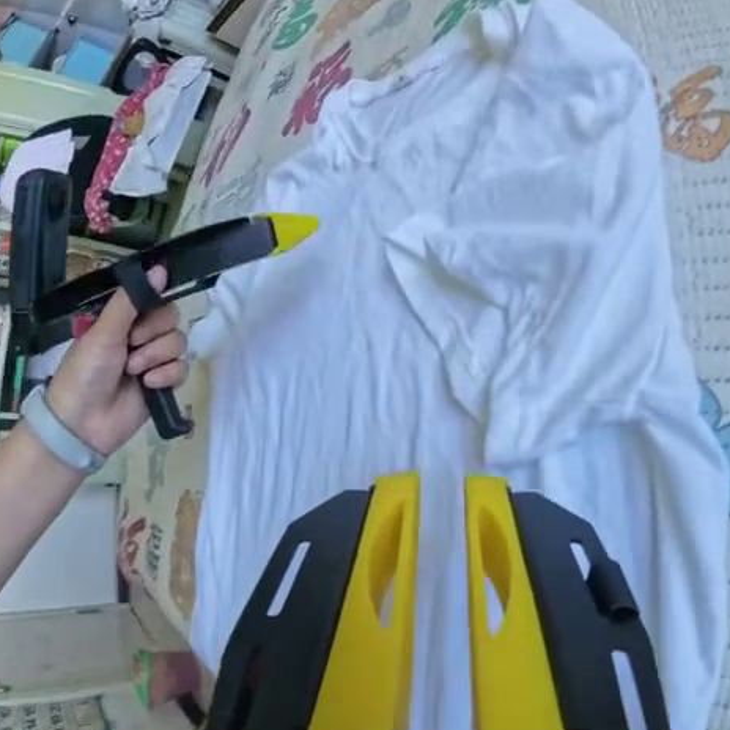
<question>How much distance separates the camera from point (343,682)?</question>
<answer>5.8 cm</answer>
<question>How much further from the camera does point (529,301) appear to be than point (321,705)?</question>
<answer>14.4 cm</answer>
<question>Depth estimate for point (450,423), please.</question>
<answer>21.8 cm</answer>
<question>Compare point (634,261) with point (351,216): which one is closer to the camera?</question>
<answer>Point (634,261)</answer>
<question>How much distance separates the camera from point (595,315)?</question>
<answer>16.6 cm</answer>
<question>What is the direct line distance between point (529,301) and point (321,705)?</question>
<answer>18.6 cm</answer>
